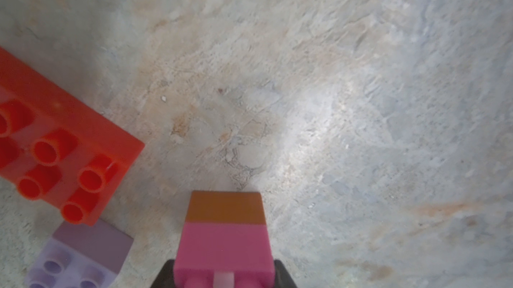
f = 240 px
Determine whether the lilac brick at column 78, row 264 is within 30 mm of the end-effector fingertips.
no
